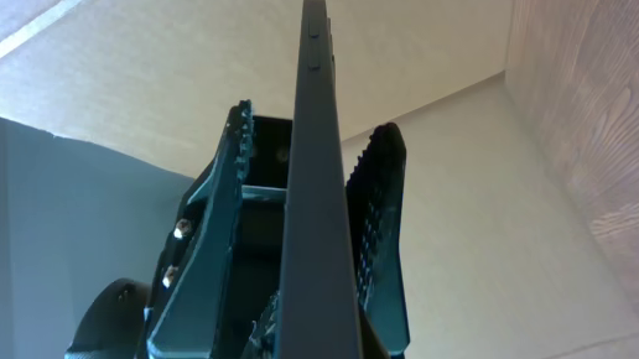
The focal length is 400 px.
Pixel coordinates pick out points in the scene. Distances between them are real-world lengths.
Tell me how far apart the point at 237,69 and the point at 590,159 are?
23.61 inches

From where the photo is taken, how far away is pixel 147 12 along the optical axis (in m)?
0.477

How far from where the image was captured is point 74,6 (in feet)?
1.453

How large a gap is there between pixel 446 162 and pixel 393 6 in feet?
1.604

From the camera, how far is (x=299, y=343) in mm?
60

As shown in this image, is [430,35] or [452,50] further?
[452,50]

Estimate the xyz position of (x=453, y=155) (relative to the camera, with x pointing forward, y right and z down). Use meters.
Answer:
(0.975, 0.329, -0.059)

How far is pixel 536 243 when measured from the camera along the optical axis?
2.877 feet

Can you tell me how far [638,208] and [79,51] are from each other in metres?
0.798

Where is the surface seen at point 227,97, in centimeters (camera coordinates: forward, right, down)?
(67.7, -15.5, -13.9)

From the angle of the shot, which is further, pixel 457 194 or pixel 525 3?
pixel 457 194

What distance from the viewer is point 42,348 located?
931 millimetres

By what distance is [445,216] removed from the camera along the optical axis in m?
0.952

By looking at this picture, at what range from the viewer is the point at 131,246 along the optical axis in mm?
1094

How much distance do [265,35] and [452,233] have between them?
63.1 centimetres

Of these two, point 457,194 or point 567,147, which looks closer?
point 567,147

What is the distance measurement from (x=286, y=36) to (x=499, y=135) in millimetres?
616

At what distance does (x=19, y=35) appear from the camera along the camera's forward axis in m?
0.458

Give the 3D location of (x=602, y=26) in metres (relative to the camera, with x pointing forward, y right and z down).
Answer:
(0.450, 0.329, -0.178)

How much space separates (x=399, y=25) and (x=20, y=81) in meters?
0.539

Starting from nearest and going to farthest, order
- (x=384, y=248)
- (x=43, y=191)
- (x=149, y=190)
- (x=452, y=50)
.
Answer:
(x=384, y=248)
(x=452, y=50)
(x=43, y=191)
(x=149, y=190)

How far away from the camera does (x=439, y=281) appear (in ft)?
3.040

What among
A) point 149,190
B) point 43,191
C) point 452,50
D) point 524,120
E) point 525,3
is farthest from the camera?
point 149,190
